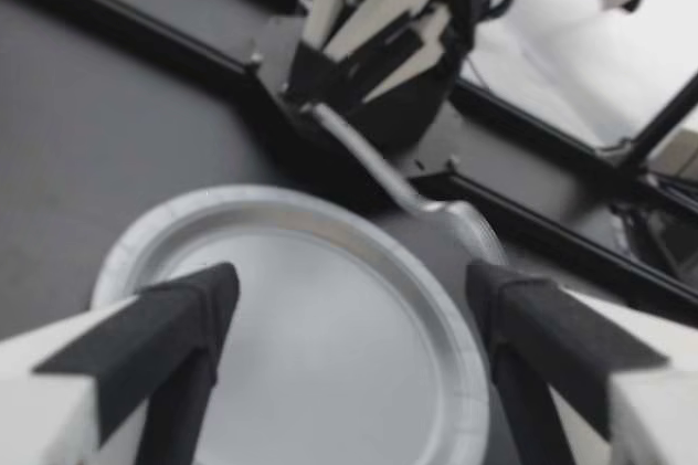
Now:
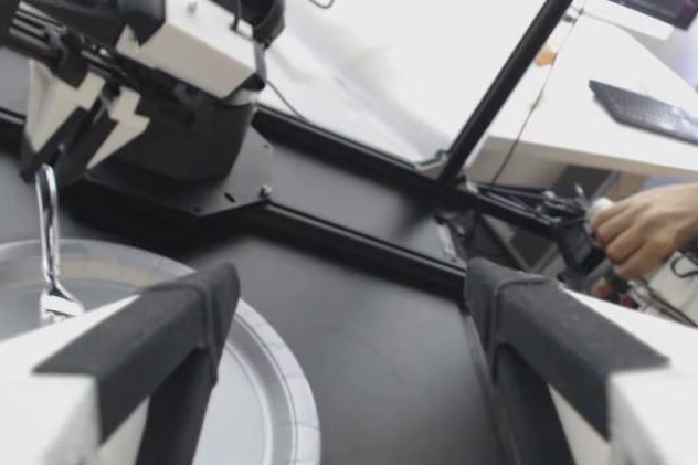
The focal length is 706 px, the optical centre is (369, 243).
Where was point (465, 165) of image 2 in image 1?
[650, 155]
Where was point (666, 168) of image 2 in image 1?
out of view
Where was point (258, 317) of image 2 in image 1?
[437, 286]
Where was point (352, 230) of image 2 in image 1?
[531, 211]
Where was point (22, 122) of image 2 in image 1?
[240, 71]
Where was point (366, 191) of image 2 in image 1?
[544, 172]
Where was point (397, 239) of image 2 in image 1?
[568, 223]
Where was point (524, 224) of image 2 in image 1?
[696, 224]
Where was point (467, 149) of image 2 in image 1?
[655, 140]
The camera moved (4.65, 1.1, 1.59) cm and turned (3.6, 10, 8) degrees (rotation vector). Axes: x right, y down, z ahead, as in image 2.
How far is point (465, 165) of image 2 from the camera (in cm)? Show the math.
Same point in image 1: (650, 155)
Lens distortion: small
Corrected for the turn = (650, 155) rotated by (-3.6, -10, -8) degrees = (503, 175)
Parallax in x = 503 − 465 = 38 px
Pixels from centre = 503 − 369 = 134 px
Depth = (focal length × move right − pixels from centre × move ahead) ÷ parallax = (706 × 4.65 − 134 × 1.59) ÷ 38 = (3282.9 − 213.06) ÷ 38 = 3069.84 ÷ 38 = 80.8 cm
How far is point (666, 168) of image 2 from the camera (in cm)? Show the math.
Same point in image 1: out of view, so can't triangulate
Depth ≈ 125.0 cm
